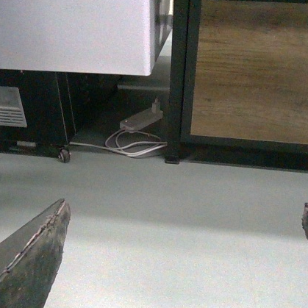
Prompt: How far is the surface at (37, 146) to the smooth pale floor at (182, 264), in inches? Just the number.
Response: 27.6

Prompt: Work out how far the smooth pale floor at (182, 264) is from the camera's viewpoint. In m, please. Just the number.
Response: 0.700

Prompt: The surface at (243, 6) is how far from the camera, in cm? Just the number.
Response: 75.5

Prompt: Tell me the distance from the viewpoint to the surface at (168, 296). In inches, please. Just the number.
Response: 25.0

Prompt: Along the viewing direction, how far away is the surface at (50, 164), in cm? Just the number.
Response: 103.8

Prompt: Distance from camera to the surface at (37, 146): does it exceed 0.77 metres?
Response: yes

